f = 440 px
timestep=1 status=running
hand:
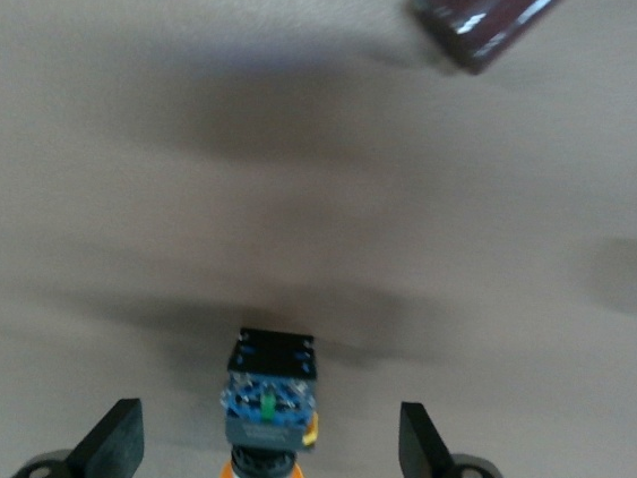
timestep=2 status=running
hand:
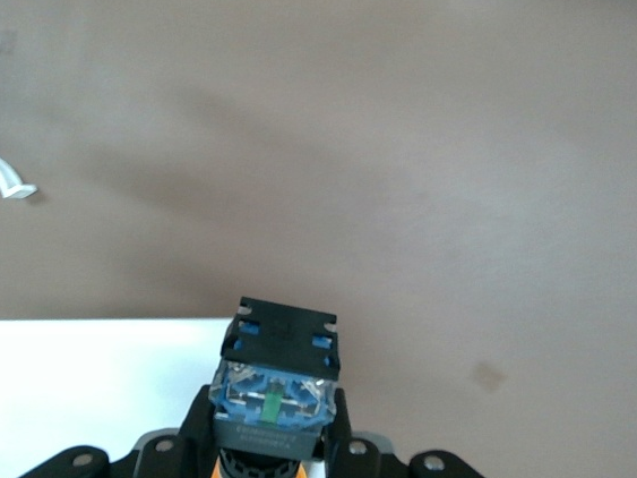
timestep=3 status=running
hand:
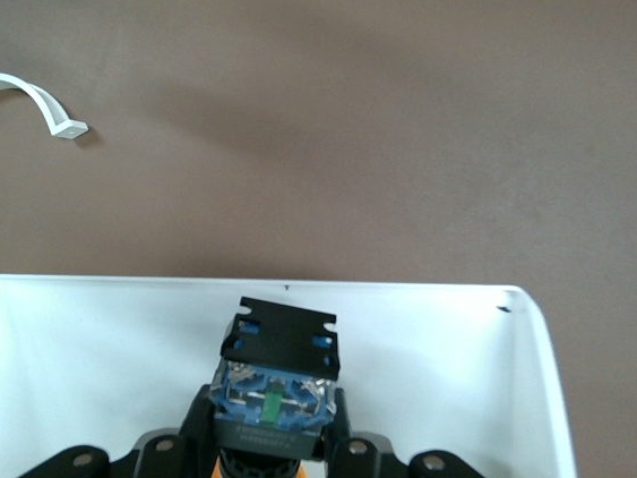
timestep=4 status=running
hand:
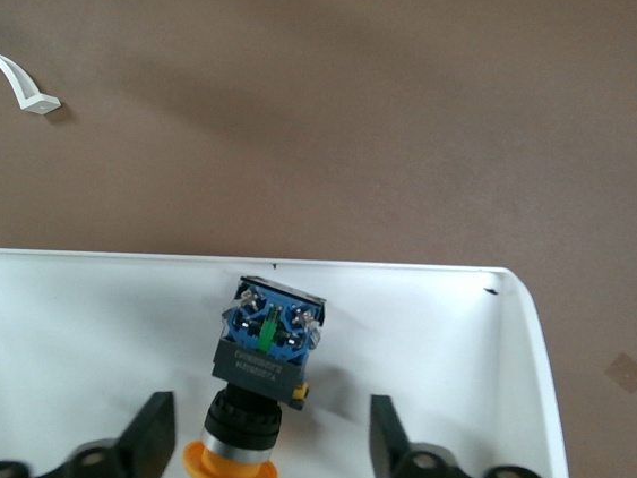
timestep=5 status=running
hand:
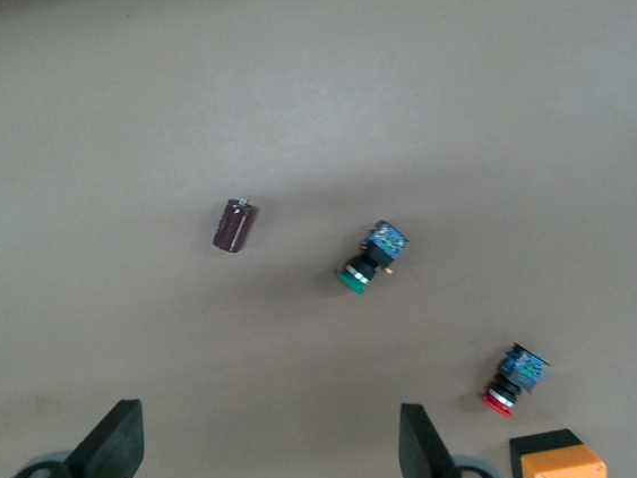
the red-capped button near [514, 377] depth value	49.4 centimeters.
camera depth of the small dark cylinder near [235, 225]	45.7 centimeters.
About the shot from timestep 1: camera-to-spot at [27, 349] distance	19.2 centimeters.
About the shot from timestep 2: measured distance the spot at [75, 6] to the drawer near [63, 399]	47.9 centimeters.
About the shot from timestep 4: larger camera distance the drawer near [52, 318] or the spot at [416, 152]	The spot at [416, 152].
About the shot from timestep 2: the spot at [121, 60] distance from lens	52.2 centimeters.
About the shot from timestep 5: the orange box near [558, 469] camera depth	47.7 centimeters.
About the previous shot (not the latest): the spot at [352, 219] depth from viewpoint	39.9 centimeters.
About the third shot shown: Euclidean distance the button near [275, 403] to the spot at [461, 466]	5.3 centimeters.
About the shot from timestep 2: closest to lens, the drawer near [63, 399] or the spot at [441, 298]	The drawer near [63, 399].
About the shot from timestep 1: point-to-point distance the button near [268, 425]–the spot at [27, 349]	11.7 centimeters.
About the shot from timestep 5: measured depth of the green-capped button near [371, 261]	47.1 centimeters.
